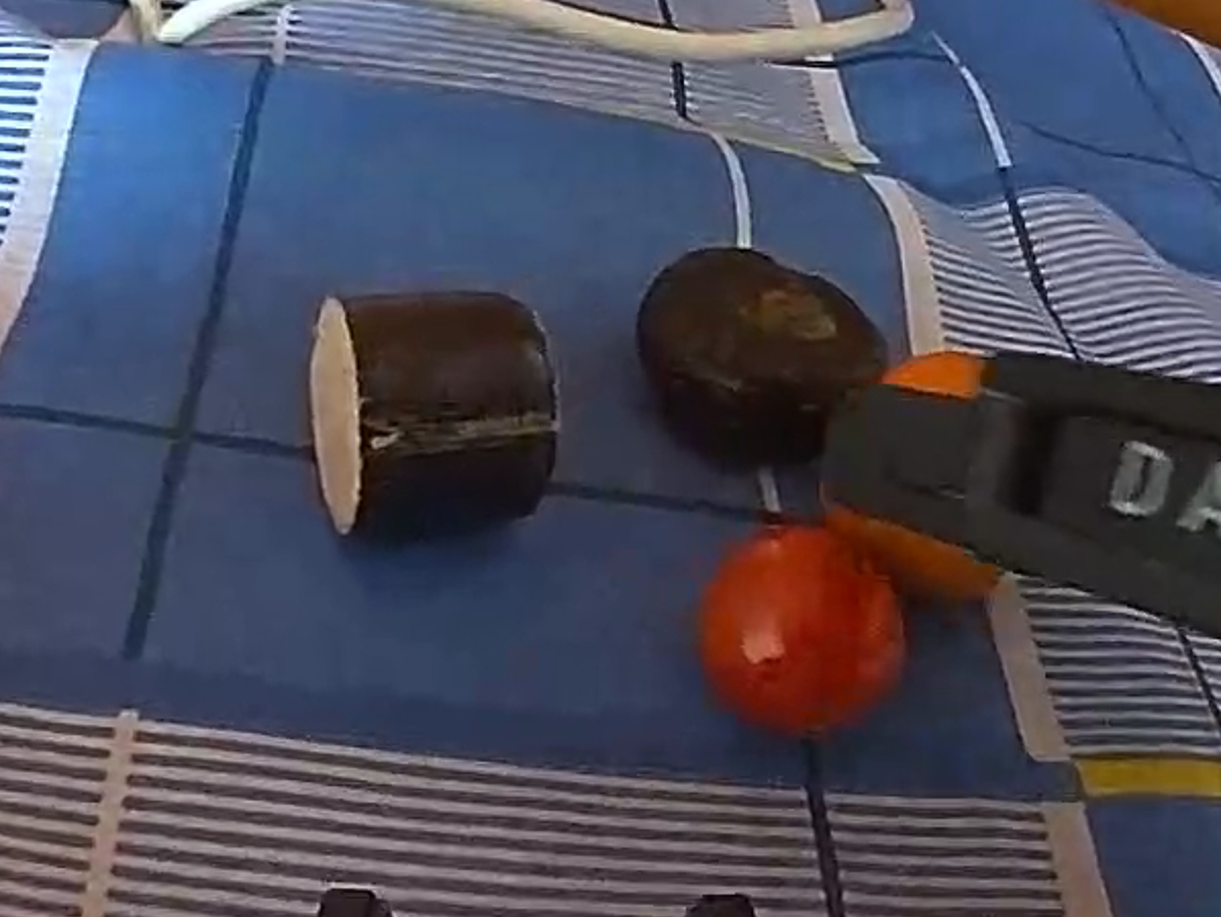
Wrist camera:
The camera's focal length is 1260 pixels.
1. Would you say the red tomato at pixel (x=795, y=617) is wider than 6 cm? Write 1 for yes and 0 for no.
0
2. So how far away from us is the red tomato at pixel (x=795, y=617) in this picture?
0.16 m
